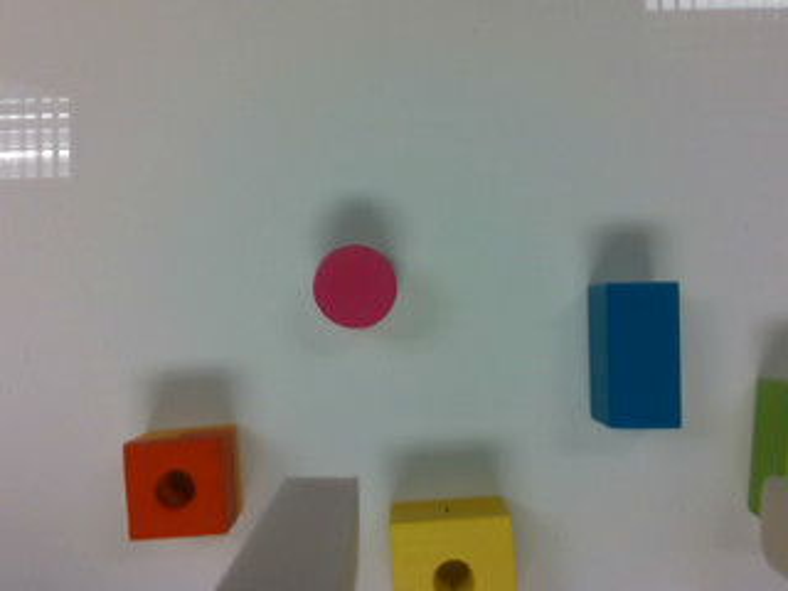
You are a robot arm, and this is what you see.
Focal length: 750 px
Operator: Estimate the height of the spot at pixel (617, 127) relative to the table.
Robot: 0.0 inches
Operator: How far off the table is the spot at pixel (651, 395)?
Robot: 1.1 inches
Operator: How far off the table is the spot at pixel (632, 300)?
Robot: 1.1 inches
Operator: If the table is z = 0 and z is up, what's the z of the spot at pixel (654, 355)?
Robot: 1.1 inches
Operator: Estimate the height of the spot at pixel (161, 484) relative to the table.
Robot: 0.9 inches
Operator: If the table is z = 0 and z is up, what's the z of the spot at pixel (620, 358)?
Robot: 1.1 inches
